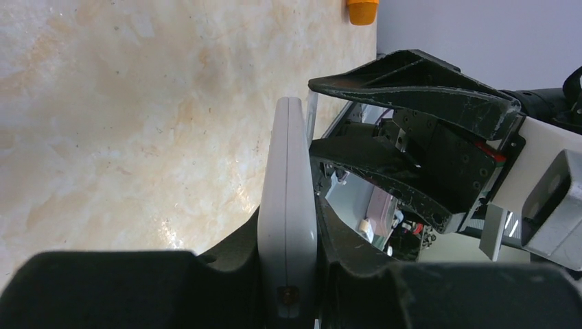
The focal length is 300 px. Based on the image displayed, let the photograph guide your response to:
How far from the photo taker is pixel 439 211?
197 millimetres

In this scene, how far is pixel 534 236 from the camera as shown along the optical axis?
13.8 cm

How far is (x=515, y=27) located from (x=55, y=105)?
76.4 cm

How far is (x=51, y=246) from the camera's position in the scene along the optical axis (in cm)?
17.3

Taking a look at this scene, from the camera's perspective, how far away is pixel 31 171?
0.514 ft

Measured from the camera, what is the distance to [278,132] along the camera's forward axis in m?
0.132

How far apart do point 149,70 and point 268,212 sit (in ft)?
0.561

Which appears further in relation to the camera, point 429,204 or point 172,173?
point 172,173

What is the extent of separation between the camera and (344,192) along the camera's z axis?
0.666 m

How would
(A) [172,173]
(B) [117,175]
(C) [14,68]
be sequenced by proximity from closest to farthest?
(C) [14,68], (B) [117,175], (A) [172,173]

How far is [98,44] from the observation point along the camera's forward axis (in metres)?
0.173

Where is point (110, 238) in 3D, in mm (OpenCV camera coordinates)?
(-128, 52, 204)

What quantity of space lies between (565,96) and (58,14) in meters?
0.329

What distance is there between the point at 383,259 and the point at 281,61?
309 millimetres

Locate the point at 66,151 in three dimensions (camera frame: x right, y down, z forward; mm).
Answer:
(-132, -7, 169)

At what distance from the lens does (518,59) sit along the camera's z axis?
624 millimetres

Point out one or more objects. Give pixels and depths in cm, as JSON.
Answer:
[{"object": "white remote", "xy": [289, 206], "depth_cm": 8.8}]

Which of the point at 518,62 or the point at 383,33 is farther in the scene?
the point at 383,33
